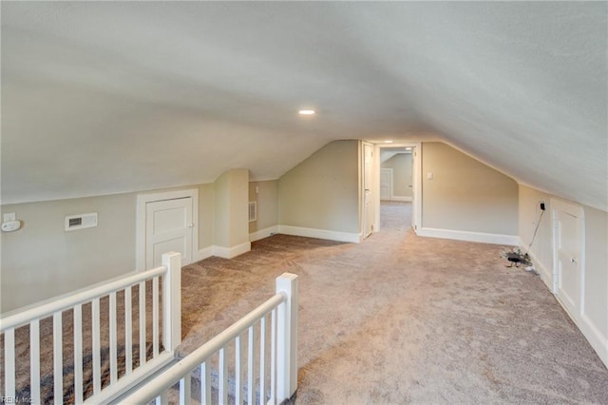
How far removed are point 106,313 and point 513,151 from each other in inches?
139

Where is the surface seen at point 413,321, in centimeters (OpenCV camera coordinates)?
(93, 101, 268)

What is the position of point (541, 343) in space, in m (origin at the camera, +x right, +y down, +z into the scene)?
(1.76, 1.04, 2.33)

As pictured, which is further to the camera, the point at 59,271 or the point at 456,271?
the point at 456,271

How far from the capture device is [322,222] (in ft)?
18.8

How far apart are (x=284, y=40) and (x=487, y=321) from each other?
8.94ft

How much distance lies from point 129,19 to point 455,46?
1.04 metres

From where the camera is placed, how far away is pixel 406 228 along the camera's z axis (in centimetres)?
659

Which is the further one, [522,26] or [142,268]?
[142,268]

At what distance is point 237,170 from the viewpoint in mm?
4617

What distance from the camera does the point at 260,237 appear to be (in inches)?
224

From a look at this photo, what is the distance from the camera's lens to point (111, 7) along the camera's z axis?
3.21ft

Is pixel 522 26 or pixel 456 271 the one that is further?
pixel 456 271

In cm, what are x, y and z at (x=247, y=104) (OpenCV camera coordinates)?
(-42, -73, 236)

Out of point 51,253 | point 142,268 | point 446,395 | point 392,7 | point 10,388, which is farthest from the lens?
point 142,268

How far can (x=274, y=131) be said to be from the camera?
3.78 m

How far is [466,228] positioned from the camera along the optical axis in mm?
5449

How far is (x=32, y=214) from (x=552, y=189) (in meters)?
4.48

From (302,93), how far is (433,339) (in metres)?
2.05

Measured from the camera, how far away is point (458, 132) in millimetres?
2750

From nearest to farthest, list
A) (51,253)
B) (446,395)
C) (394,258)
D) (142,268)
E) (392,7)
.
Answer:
(392,7) → (446,395) → (51,253) → (142,268) → (394,258)

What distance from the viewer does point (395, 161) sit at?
11562 millimetres

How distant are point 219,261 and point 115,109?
2.63 m
